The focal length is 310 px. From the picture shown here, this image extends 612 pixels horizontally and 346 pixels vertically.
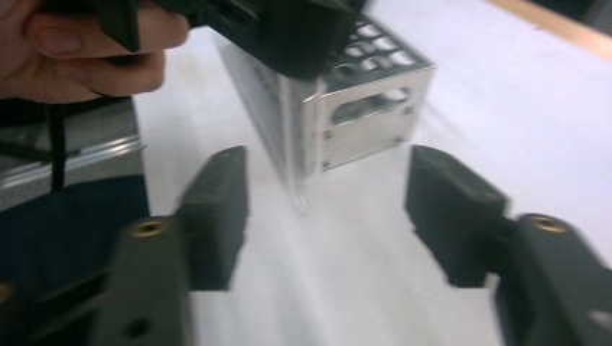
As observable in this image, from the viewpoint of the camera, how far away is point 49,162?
120.8 cm

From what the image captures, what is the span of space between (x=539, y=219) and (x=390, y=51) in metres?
0.193

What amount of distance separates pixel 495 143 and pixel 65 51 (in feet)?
0.991

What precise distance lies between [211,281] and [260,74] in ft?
0.846

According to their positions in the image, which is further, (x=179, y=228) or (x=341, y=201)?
(x=341, y=201)

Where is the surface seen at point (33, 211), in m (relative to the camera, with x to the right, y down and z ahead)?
(-0.247, 0.035, 0.283)

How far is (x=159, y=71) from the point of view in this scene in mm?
165

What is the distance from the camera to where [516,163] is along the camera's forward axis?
0.844 feet

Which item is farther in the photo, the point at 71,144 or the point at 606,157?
the point at 71,144

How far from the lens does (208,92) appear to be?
12.95 inches

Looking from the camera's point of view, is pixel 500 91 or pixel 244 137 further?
pixel 500 91

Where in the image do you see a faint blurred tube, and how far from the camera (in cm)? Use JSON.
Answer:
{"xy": [299, 192], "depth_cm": 24.4}

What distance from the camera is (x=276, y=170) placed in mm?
259

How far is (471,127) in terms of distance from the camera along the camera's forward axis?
286mm

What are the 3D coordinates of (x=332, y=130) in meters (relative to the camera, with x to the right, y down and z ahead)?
(0.020, -0.031, 0.228)

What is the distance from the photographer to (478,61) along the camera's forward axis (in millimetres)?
357

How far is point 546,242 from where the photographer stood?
0.064m

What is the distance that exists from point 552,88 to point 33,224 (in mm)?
512
